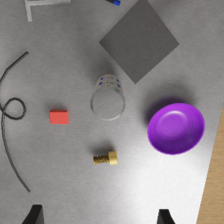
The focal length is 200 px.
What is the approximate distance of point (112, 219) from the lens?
543mm

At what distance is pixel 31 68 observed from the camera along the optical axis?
1.379 ft

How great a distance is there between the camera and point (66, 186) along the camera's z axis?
1.665 ft

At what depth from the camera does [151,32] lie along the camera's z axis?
403mm

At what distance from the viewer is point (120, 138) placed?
0.469 metres

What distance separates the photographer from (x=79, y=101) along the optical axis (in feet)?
1.450
